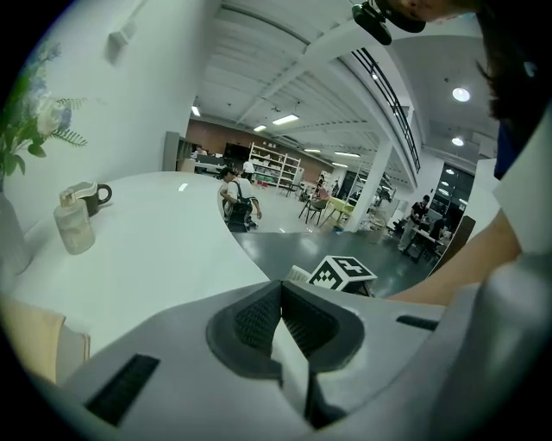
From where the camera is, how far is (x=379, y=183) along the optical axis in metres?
2.535

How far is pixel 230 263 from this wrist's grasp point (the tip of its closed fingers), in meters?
0.150

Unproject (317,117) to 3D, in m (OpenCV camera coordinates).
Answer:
(1.099, -2.821, 3.028)

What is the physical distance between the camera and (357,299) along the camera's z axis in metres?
0.065

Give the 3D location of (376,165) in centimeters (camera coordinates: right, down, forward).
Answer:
(227.9, -122.6, 249.7)

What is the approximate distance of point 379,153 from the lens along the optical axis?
2.402 metres

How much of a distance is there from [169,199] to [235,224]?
5.419ft

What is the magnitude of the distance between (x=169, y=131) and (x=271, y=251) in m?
1.668

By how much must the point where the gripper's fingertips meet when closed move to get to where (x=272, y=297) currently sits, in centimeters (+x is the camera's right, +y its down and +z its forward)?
(-1.2, 0.7, -2.0)

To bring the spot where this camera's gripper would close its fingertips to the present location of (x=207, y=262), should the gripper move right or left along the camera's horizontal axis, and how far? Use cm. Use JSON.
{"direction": "left", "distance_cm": 13.1}

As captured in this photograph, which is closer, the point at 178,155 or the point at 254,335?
the point at 254,335

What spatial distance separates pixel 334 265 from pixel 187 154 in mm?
2134

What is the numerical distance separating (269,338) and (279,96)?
3811 mm

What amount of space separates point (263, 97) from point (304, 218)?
3.242 meters

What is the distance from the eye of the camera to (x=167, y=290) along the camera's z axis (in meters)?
0.131

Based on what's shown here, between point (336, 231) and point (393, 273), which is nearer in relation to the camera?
point (393, 273)

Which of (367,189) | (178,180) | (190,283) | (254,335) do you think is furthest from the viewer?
(367,189)

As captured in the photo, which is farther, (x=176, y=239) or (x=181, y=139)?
(x=181, y=139)

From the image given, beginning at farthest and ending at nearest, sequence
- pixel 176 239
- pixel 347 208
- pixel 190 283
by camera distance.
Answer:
pixel 347 208
pixel 176 239
pixel 190 283

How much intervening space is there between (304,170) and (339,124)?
8.109 ft

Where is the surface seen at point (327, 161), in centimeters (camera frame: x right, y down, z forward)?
(206.8, -241.3, 507.8)

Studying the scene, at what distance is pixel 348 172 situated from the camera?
489.0 cm

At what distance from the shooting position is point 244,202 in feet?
6.455

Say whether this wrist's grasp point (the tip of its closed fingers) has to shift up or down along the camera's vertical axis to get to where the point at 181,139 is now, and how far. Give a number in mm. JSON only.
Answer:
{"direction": "up", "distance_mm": 890}

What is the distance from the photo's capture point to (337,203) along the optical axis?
359.5 cm

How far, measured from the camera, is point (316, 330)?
6.5 centimetres

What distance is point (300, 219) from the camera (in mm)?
3473
